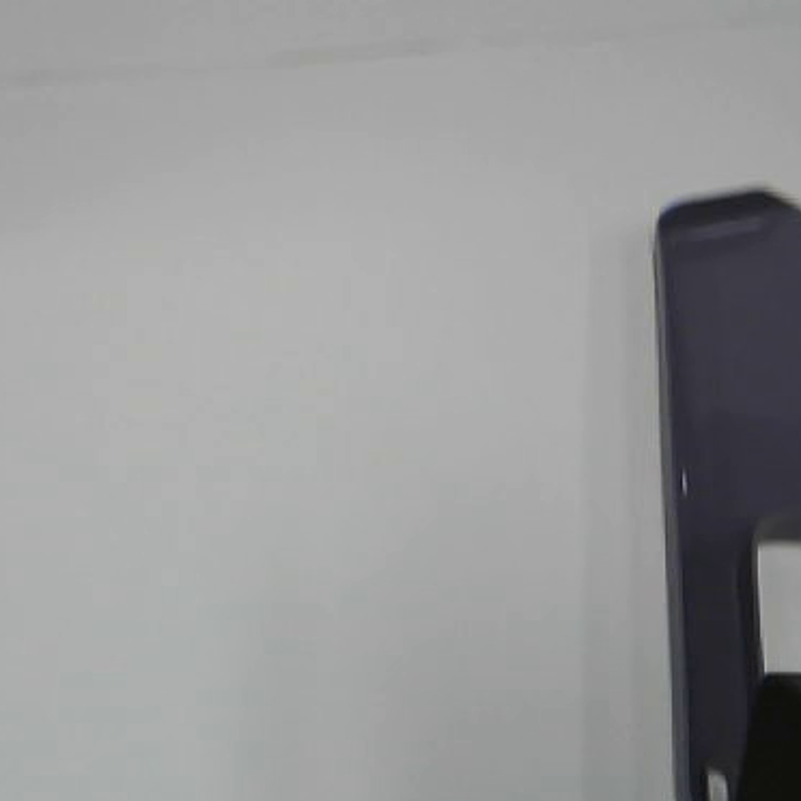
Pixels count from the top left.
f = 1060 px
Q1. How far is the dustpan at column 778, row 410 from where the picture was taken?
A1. Approximately 461 millimetres.

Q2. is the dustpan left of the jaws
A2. No

